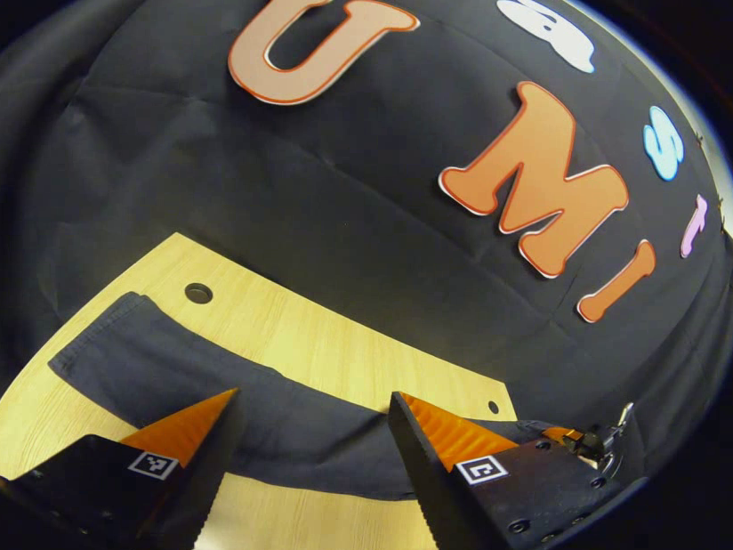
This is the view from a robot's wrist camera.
<question>Quick sanity check: pixel (414, 303) more than 300 millimeters out from the camera? Return a boolean.</question>
<answer>True</answer>
<question>Estimate depth: the black cloth wall at pixel (285, 181).</question>
<answer>518 millimeters</answer>
<question>Is the light wooden table at pixel (303, 324) nearer than 940 millimeters to the camera or not? Return a boolean.</question>
<answer>True</answer>
<question>I'd like to know which is nearer the camera: pixel (334, 281) or pixel (376, 87).</question>
<answer>Pixel (376, 87)</answer>
<question>which is nearer, pixel (279, 416) or pixel (85, 230)</question>
<answer>Pixel (279, 416)</answer>
<question>Pixel (290, 170) — depth?</question>
<answer>499 millimeters</answer>
<question>From this vantage point, how far off is pixel (350, 225)?</question>
<answer>565 millimeters</answer>
<question>How far is pixel (350, 225) from the light wooden table at pixel (303, 324)?</question>
<answer>274 millimeters</answer>
